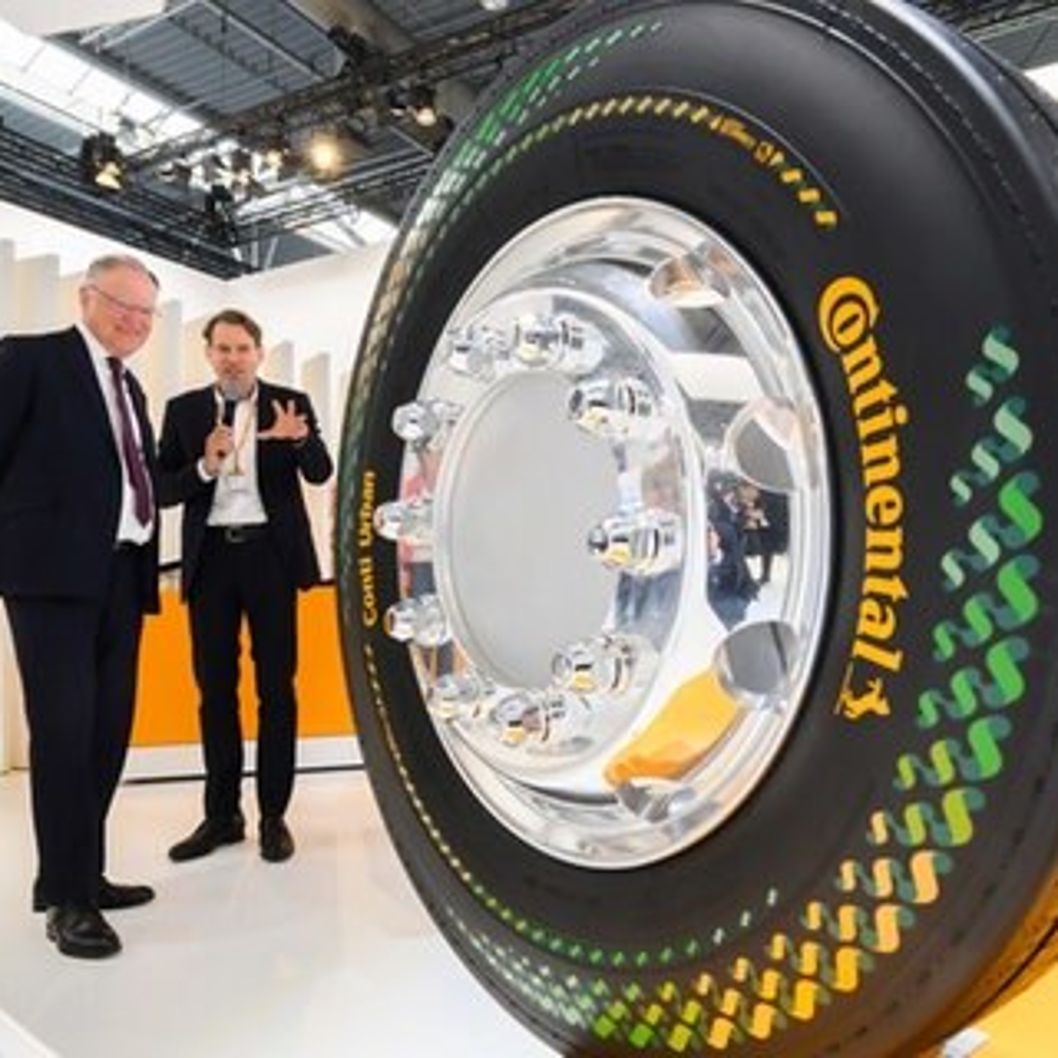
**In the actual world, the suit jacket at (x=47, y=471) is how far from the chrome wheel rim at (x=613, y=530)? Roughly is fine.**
around 2524 millimetres

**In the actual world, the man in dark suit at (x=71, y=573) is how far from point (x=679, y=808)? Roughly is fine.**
around 2420 millimetres

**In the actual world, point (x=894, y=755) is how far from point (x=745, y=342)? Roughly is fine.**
around 353 millimetres

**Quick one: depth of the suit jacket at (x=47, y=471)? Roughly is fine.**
around 3183 millimetres

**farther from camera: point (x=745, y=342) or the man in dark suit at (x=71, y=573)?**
the man in dark suit at (x=71, y=573)

